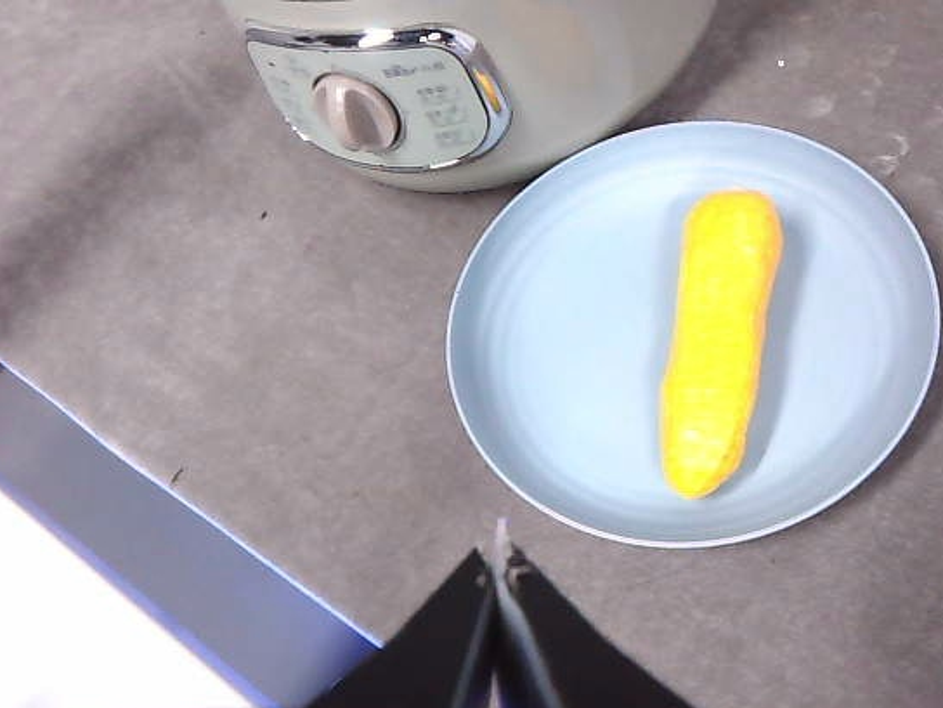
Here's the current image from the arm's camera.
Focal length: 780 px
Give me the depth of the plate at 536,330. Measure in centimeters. roughly 36.1 centimeters
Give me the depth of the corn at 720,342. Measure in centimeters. roughly 30.3 centimeters
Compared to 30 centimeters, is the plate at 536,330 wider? nope
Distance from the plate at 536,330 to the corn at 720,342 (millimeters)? roughly 90 millimeters
